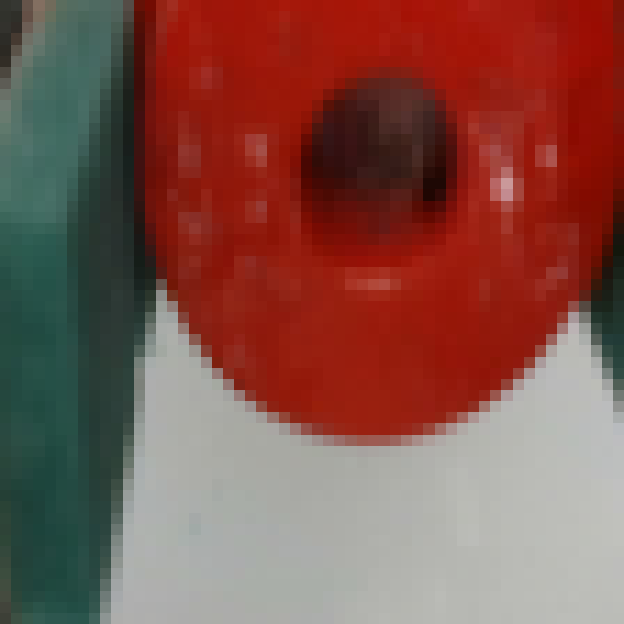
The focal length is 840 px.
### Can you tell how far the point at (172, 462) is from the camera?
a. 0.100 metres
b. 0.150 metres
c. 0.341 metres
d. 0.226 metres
c

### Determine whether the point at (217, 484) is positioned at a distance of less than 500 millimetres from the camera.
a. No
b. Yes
b

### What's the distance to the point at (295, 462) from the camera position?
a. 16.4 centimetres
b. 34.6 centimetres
b

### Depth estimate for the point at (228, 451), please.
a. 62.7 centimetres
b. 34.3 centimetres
b

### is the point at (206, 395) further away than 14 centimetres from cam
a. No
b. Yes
b

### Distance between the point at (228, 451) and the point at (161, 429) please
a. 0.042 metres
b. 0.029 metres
b

